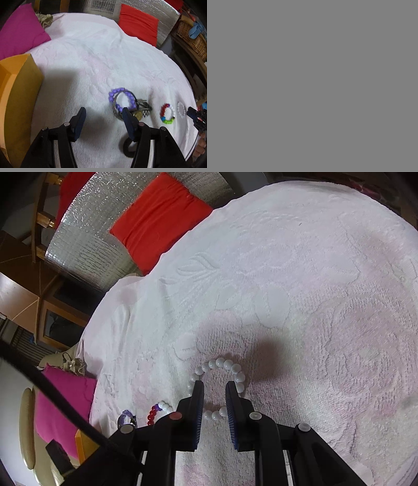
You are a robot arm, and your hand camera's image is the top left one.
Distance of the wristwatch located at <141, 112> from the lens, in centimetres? 13.1 centimetres
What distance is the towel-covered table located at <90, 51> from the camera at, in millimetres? 195 millimetres
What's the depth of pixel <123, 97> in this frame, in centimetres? 14.9 centimetres
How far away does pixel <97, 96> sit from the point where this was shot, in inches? 5.4 inches
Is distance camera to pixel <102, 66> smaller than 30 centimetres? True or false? true
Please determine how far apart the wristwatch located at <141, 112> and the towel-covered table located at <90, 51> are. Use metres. 0.189 metres
